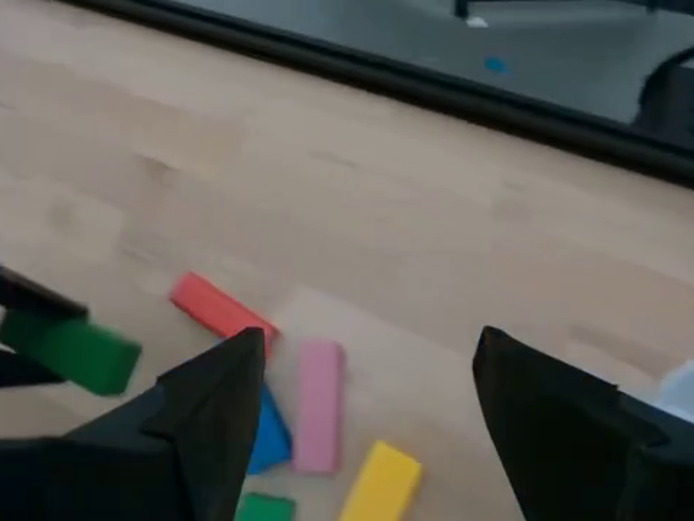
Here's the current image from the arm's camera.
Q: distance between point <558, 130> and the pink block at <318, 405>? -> Taking depth into account, point <558, 130> and the pink block at <318, 405> are 23.9 cm apart.
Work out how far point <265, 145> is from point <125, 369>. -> Measured point to point, point <265, 145> and point <125, 369> are 21.2 cm apart.
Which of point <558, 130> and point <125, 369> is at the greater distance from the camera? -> Between point <558, 130> and point <125, 369>, the more distant from the lens is point <558, 130>.
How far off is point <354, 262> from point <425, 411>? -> In the real scene, point <425, 411> and point <354, 262> are separated by 10.6 cm, point to point.
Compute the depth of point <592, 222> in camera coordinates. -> From the viewpoint of this photo, point <592, 222> is 31.0 cm away.
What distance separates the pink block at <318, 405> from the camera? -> The pink block at <318, 405> is at a depth of 27.8 cm.
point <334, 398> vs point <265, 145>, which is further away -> Depth comparison of point <334, 398> and point <265, 145>: the farther is point <265, 145>.
